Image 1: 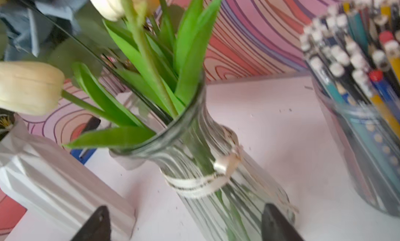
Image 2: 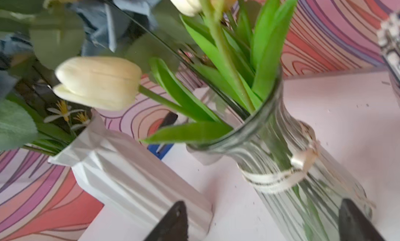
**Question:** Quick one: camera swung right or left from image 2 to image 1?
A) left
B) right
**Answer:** B

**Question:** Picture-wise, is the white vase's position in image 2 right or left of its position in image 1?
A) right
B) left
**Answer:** A

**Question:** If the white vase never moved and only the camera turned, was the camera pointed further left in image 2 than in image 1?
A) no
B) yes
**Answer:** B

